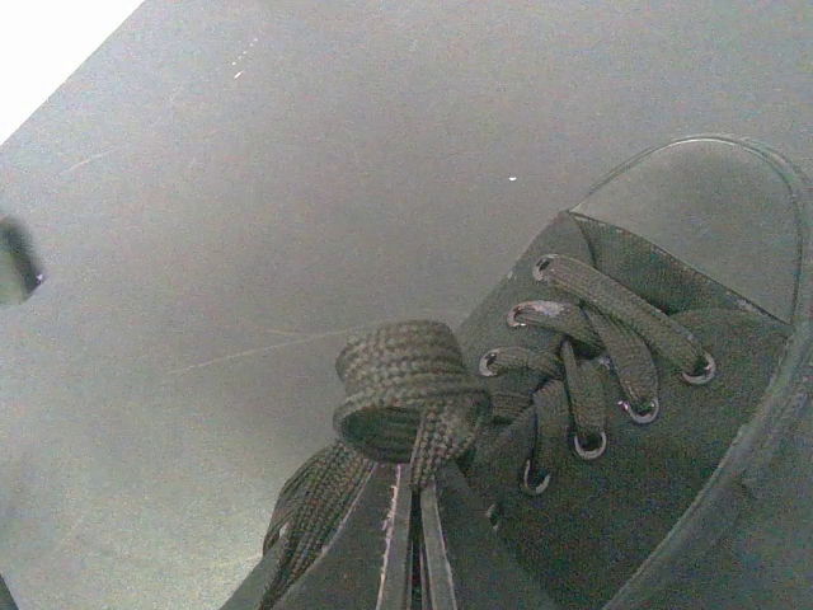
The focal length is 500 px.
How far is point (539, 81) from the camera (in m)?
0.246
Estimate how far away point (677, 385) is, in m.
0.119
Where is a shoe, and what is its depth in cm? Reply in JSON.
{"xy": [614, 422], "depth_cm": 11.9}
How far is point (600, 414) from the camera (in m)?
0.117
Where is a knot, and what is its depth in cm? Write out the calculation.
Position in the image: (413, 409)
Endpoints: (348, 444), (460, 352)
Apparent size = √((460 - 348)² + (444 - 352)²) = 145 px
Actual size ≈ 2.9 cm
Distance = focal length · actual size / apparent size = 500 · 2.9 / 145 = 10.0 cm
